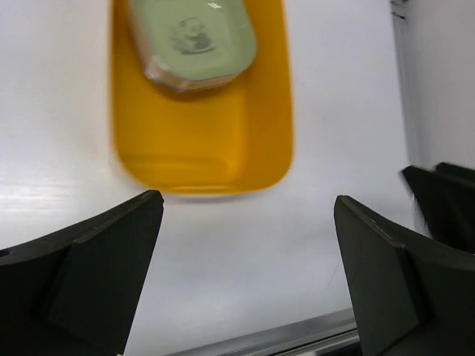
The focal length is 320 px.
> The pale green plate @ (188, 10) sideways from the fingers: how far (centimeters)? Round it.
left by 9 cm
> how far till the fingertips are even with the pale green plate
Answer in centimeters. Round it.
34 cm
